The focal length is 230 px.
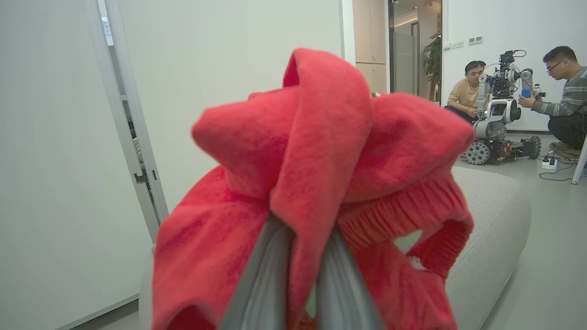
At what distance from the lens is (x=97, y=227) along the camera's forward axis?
702 mm

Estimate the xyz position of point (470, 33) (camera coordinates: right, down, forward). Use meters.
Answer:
(2.397, -1.775, 2.891)

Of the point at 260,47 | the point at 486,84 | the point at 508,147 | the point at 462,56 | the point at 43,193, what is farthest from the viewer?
the point at 462,56

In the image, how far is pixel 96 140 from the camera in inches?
26.44

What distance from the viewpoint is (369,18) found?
3.25 metres

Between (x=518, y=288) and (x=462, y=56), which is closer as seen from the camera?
(x=518, y=288)

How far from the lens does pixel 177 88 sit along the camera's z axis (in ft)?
2.56

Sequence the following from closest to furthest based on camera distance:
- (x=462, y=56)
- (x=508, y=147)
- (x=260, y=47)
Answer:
1. (x=260, y=47)
2. (x=508, y=147)
3. (x=462, y=56)

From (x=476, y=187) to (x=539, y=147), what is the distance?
1776 mm

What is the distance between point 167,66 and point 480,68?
314.6cm

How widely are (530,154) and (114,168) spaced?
2.75 meters

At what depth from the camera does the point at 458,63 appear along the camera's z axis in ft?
10.10

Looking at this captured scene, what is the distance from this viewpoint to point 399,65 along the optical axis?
378.9 centimetres

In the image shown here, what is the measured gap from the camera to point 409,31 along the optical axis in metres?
3.77

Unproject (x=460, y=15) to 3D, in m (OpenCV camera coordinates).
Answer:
(2.298, -2.049, 2.932)

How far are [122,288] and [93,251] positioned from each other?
0.17 meters

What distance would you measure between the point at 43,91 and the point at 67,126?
4.22 inches

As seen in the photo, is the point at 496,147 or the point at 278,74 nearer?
the point at 278,74

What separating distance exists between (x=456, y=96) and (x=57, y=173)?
11.522 feet

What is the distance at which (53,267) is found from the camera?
64.5cm

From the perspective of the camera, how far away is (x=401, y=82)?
12.894ft

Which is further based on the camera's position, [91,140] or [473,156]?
[473,156]

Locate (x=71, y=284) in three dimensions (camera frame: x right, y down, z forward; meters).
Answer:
(-0.702, 0.378, 0.675)
